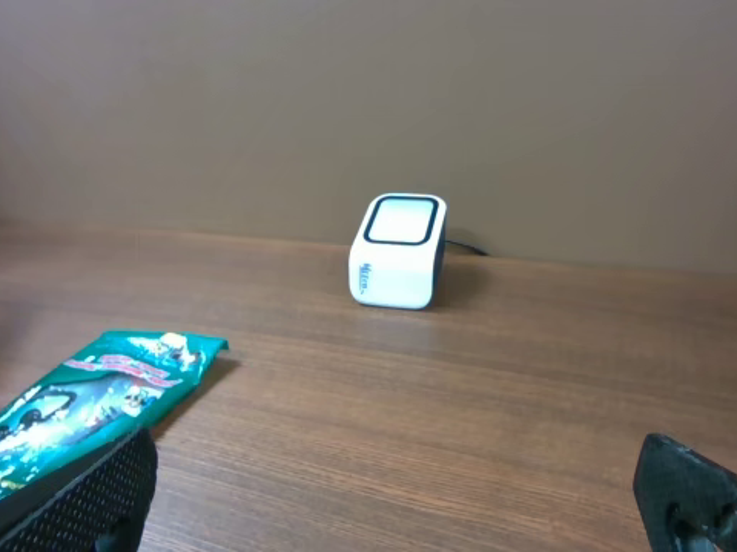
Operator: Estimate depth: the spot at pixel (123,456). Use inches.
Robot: Approximately 3.4 inches.
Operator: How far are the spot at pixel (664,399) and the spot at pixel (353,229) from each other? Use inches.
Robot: Approximately 17.1 inches.
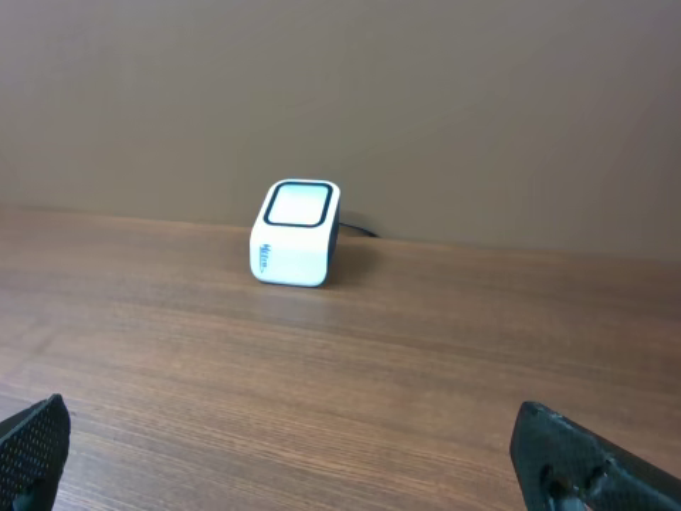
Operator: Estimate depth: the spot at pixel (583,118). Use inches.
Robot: Approximately 21.4 inches.
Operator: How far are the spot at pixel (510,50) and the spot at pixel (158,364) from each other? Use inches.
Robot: Approximately 19.4 inches.
